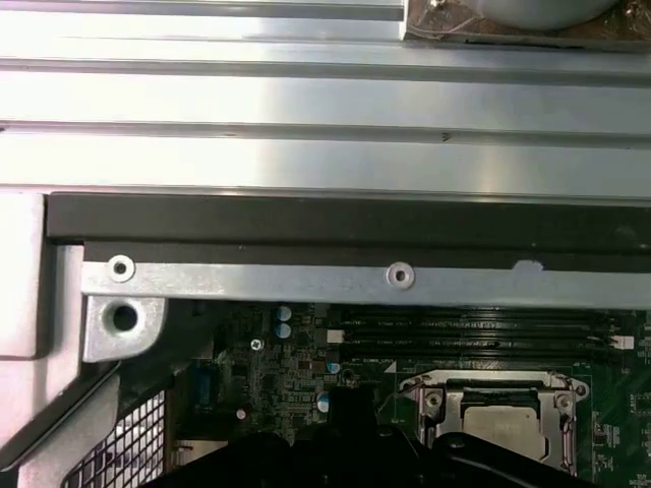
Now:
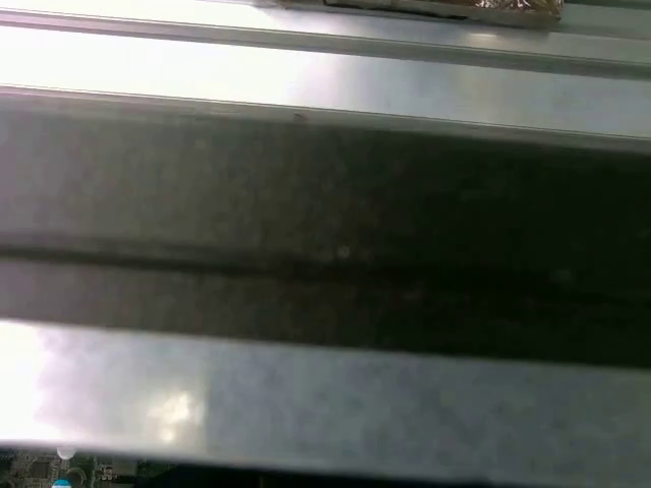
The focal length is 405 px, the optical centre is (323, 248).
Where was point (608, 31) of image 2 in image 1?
out of view
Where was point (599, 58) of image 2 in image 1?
out of view
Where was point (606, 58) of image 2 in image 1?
out of view
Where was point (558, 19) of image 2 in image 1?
out of view
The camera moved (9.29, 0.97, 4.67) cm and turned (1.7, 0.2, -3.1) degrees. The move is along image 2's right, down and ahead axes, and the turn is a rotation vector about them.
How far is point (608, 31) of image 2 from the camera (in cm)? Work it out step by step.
Match in image 1: out of view, so can't triangulate
Depth ≈ 21.0 cm
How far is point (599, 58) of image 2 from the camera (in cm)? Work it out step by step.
Match in image 1: out of view, so can't triangulate
Depth ≈ 20.6 cm
